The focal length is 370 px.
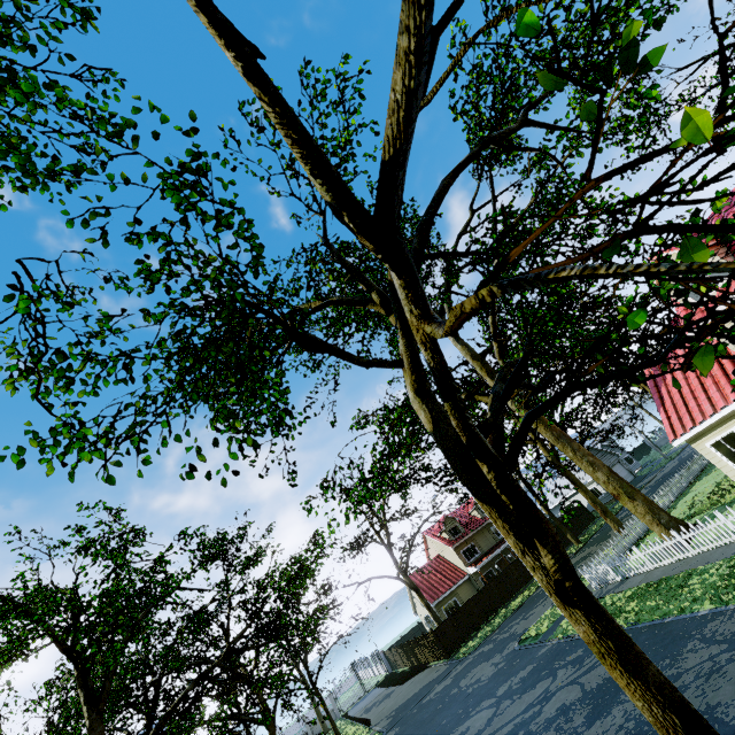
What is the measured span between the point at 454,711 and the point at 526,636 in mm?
5778

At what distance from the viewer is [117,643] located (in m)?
10.2

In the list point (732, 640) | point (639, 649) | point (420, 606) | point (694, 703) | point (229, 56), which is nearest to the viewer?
point (229, 56)

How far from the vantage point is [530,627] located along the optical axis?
72.5ft

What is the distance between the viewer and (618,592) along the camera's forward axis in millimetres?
17156

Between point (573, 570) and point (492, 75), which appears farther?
point (492, 75)

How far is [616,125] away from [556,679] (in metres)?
18.4

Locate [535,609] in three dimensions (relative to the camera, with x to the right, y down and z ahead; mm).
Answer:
(11510, 16538, 25141)

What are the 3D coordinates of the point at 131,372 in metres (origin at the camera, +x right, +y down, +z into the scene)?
(-3.04, 0.07, 4.74)

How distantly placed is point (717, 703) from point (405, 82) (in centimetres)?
1302

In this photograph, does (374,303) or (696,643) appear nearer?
(374,303)

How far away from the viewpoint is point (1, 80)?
10.3 ft

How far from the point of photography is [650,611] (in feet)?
43.8

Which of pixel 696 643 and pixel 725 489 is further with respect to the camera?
pixel 725 489

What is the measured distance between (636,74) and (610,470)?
21877 mm

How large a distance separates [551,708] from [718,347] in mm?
15299

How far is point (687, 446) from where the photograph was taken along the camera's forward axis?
43.3m

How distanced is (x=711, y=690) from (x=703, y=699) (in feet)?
0.97

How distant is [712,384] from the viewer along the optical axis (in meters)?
16.5

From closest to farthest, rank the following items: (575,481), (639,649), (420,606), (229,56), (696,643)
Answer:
(229,56) → (639,649) → (696,643) → (575,481) → (420,606)

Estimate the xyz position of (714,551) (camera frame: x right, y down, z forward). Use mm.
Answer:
(13293, 7053, 14062)

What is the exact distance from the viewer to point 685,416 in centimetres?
1747

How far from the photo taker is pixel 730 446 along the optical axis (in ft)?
54.0
